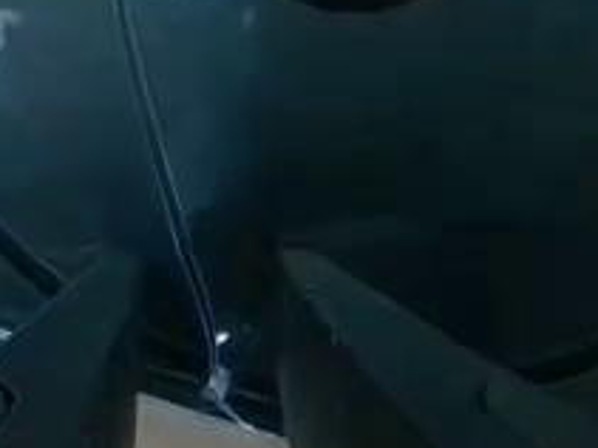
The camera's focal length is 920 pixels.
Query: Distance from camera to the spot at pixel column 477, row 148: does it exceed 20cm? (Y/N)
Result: N
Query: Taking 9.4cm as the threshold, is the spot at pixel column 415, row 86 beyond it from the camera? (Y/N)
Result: Y
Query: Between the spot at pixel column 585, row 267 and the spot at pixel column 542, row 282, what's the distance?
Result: ~0.6cm
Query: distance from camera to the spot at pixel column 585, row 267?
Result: ~12.2cm
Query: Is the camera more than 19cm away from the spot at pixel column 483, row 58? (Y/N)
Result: N
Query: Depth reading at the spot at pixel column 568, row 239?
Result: ~12.2cm
